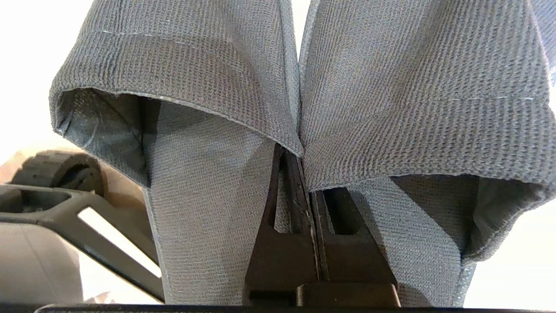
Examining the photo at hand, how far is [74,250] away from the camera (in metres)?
0.261

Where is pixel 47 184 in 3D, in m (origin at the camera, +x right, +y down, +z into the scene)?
(-0.311, 0.037, 0.375)

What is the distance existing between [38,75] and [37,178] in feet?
0.618

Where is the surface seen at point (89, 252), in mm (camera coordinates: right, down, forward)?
(-183, 93, 271)

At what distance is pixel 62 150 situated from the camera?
1.600 ft

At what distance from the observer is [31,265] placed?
0.876ft

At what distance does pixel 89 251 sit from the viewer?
27.0 centimetres

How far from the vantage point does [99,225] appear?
300 millimetres

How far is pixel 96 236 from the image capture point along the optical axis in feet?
0.940

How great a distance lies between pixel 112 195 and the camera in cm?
51.3

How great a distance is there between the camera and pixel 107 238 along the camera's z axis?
0.979 ft

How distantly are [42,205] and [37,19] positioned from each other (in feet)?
1.026

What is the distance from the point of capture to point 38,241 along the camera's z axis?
25.5cm

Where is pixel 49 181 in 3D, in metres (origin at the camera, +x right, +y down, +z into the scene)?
(-0.310, 0.035, 0.378)

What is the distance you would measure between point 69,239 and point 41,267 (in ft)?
0.157
